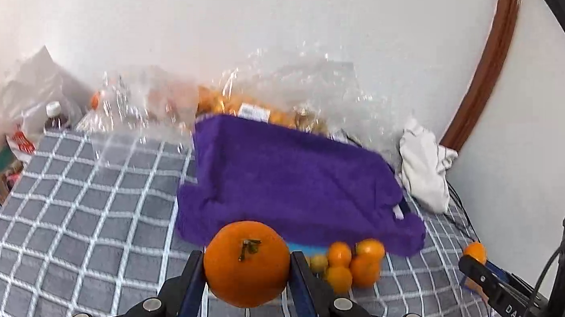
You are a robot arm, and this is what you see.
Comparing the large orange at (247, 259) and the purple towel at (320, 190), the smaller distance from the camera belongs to the large orange.
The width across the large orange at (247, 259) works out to 0.037m.
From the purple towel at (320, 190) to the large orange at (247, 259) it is 0.292m.
